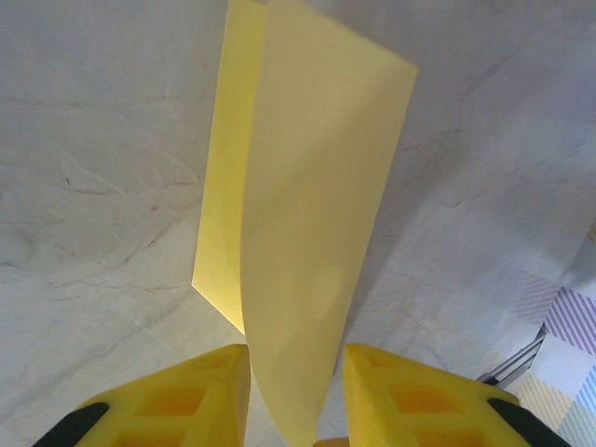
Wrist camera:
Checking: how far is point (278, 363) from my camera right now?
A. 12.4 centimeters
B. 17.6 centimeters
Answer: B
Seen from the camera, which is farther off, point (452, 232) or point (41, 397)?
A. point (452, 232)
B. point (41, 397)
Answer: A
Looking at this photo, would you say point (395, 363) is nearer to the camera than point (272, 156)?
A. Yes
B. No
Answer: A
